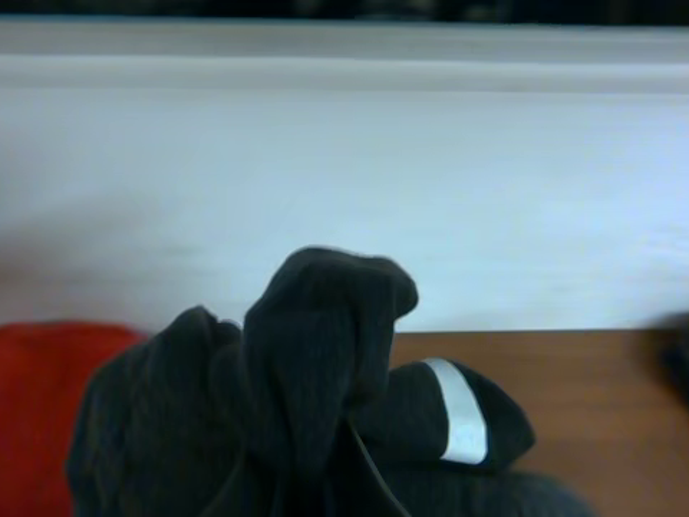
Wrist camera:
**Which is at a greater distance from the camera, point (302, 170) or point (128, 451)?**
Point (302, 170) is further away.

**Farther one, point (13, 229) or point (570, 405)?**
It would be point (570, 405).

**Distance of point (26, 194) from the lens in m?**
0.407 m.

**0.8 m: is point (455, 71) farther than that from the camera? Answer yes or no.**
No

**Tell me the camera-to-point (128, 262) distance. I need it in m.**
Close to 0.489 m.

